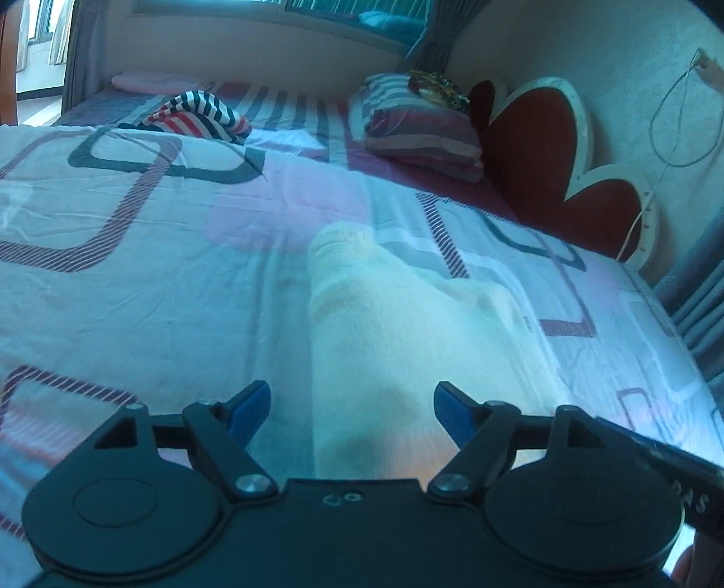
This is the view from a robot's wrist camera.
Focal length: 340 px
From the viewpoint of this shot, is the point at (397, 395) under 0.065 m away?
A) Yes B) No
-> B
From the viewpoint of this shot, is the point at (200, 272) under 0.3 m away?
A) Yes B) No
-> A
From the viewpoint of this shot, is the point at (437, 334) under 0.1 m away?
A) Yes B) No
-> B
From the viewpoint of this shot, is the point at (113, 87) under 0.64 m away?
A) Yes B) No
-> B
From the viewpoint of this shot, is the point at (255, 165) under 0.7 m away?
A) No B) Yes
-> B
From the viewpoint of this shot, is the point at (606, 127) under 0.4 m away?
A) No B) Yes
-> A
